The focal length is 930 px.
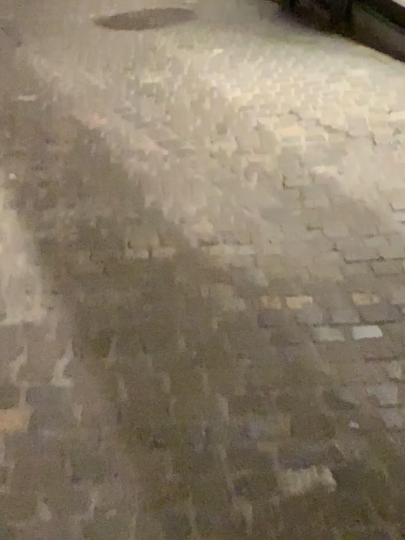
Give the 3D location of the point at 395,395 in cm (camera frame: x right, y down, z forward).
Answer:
(45, 29, 217)

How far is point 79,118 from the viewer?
14.8 feet

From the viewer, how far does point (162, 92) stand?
488 centimetres

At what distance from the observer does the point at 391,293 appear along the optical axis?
265 cm

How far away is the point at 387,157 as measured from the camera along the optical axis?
381cm

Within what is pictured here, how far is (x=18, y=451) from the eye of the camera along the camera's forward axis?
2.04m

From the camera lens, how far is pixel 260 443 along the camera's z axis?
2028mm

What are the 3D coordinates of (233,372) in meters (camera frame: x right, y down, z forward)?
(0.08, 0.25, 2.29)

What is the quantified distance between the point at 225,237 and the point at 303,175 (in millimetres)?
694

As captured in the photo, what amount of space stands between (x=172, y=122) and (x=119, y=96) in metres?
0.57

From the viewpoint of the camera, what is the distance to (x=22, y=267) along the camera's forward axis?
295 cm

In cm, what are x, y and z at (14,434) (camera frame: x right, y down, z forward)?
(-42, 37, 210)

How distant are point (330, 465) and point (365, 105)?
2.85 m

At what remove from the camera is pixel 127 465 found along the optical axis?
6.49 feet

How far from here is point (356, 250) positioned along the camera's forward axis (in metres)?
2.96
